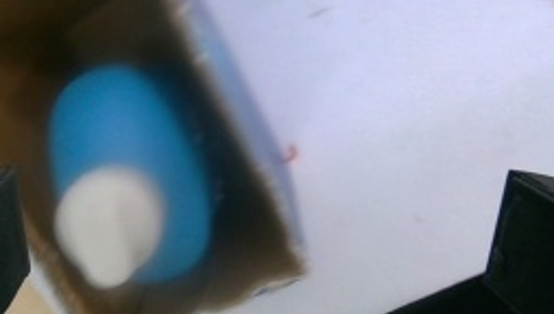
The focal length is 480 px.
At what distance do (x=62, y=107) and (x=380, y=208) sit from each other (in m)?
0.243

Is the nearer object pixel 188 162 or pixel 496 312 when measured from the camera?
pixel 188 162

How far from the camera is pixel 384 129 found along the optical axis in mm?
337

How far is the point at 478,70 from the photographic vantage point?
33.2cm

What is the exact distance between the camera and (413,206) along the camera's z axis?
1.154 ft

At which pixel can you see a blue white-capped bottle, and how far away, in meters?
(123, 188), 0.137 meters

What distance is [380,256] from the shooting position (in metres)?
0.360

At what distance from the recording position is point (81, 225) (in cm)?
13.3

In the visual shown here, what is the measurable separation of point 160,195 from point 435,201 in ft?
0.813

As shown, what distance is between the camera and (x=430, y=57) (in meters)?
0.327

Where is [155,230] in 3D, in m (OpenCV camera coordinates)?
(-0.038, 0.023, 0.144)

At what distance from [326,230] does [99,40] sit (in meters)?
0.208

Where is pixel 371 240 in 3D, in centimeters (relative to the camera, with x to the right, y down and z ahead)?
(6.7, 6.1, 35.7)

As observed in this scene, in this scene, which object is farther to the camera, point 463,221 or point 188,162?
point 463,221

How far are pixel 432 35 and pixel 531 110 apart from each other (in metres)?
0.084

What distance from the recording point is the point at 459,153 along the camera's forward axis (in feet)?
1.130

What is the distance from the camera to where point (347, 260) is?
35.9 centimetres

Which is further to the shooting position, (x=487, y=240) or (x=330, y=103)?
(x=487, y=240)
